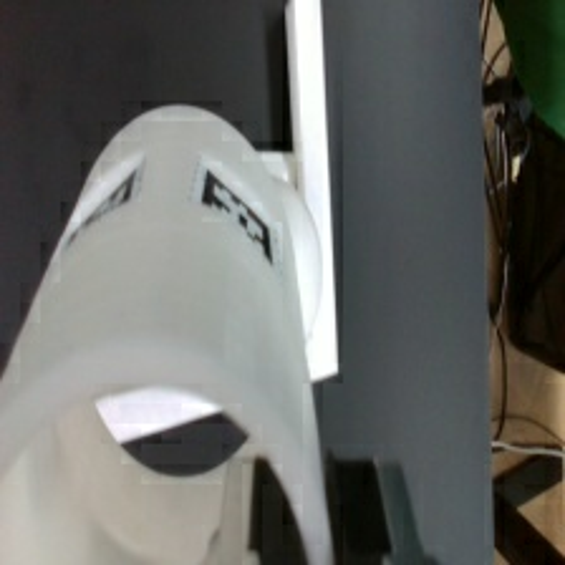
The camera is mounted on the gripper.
Query: The surface at column 79, row 167 is how far from the camera? In inches, please. No need to be exact. Use a full sentence.
Result: The surface at column 79, row 167 lies at roughly 12 inches from the camera.
Query: The surface at column 155, row 84 is how far from the camera? In inches, please. No need to be exact. Use a full sentence.
Result: The surface at column 155, row 84 lies at roughly 12 inches from the camera.
Query: The surface at column 326, row 170 is how far from the camera? In inches, please. No need to be exact. Use a full sentence.
Result: The surface at column 326, row 170 lies at roughly 12 inches from the camera.
Query: The surface at column 495, row 107 is how far from the camera? In inches, please. No need to be exact. Use a full sentence.
Result: The surface at column 495, row 107 lies at roughly 33 inches from the camera.
Query: The surface at column 263, row 69 is how far from the camera? In inches, please. No need to be exact. Use a full sentence.
Result: The surface at column 263, row 69 lies at roughly 13 inches from the camera.
Query: The surface at column 117, row 117 is how far from the camera? In inches, please. No need to be exact. Use a full sentence.
Result: The surface at column 117, row 117 lies at roughly 12 inches from the camera.
Query: what depth is the surface at column 520, row 530 at
In inches, please. No need to be exact. Use a full sentence.
Result: The photo places the surface at column 520, row 530 at a depth of 41 inches.
